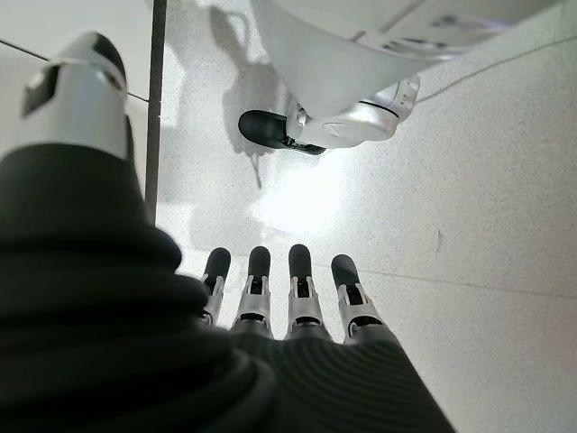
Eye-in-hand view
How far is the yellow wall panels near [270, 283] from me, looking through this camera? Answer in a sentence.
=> I can't find the yellow wall panels in this picture.
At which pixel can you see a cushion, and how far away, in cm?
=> I don't see a cushion.
